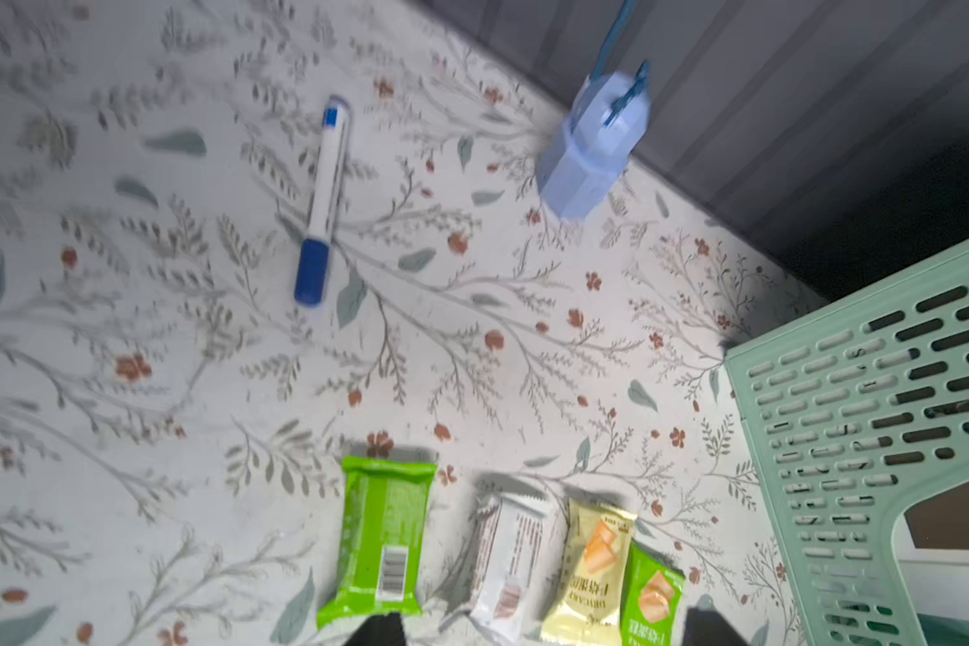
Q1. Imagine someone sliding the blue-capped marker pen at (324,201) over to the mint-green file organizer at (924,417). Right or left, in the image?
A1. Right

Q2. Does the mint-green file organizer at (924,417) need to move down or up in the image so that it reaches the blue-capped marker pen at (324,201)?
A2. Up

